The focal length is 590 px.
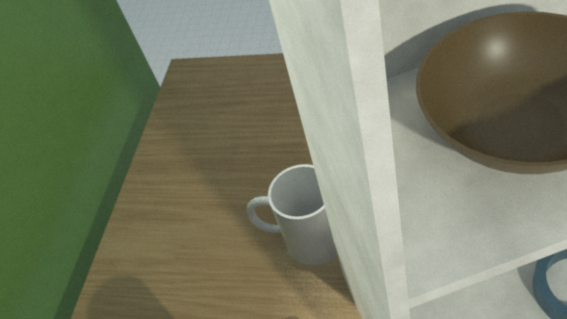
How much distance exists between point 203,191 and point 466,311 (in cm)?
38.4

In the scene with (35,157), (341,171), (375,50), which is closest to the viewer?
(375,50)

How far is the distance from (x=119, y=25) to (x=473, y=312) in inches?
27.39

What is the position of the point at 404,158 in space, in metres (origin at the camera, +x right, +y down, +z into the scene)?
(0.090, -0.001, 0.441)

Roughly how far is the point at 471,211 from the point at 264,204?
324 mm

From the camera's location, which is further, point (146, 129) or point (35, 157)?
point (146, 129)

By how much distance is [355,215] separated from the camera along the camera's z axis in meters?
0.366

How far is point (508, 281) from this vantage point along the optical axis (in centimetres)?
64.9

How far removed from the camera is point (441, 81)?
44.6cm

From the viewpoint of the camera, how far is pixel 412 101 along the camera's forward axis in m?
0.475

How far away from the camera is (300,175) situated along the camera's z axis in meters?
0.703

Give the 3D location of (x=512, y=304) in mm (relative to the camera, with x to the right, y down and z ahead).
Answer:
(244, 154, 633)

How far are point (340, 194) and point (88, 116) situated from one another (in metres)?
0.588

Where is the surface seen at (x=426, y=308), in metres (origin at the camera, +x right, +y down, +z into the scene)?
(0.156, 0.163, 0.649)

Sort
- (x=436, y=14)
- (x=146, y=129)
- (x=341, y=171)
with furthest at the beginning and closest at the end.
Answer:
1. (x=146, y=129)
2. (x=436, y=14)
3. (x=341, y=171)

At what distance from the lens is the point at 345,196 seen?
0.383m

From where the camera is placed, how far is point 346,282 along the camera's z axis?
2.304ft

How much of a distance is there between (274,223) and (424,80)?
1.284ft

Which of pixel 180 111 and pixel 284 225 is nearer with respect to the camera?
pixel 284 225

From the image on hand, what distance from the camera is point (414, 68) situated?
496 mm

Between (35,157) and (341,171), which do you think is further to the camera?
(35,157)

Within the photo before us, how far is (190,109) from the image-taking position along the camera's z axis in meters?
0.944

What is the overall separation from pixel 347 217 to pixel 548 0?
251 mm
